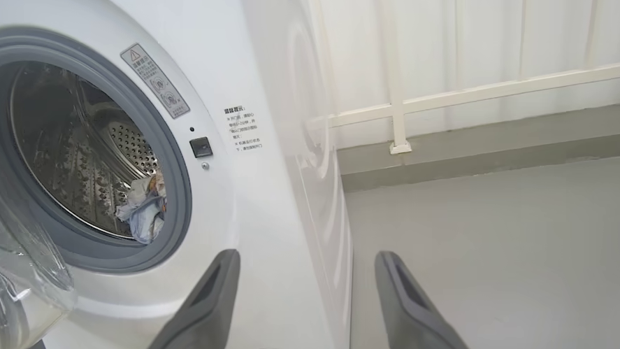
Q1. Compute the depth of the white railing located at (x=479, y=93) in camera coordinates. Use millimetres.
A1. 1095 mm

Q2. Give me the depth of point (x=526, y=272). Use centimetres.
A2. 70.3 cm

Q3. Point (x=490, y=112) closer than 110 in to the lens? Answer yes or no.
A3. Yes

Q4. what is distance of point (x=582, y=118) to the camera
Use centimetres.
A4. 113.7 cm

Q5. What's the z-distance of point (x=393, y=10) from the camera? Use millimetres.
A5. 1056 mm

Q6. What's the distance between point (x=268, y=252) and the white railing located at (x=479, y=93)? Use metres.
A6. 0.954 m

